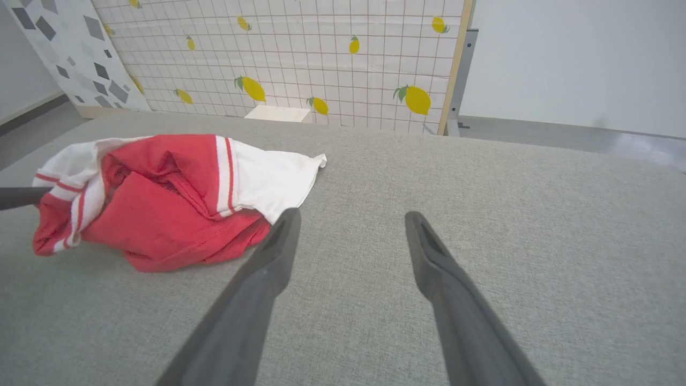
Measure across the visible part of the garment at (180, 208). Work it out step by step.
True size ≈ 12.2 cm
Edges: (179, 134), (181, 267)
Size in the image = √((181 - 179)² + (267 - 134)²) = 133 px
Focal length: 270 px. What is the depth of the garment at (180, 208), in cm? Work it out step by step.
Distance = focal length × true size / size in the image = 270 × 12.2 / 133 = 24.8 cm
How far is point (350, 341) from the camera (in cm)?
18.8
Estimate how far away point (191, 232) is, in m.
0.225
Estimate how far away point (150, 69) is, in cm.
104.0
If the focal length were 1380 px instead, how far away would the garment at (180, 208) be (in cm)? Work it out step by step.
Distance = focal length × true size / size in the image = 1380 × 12.2 / 133 = 126.6 cm
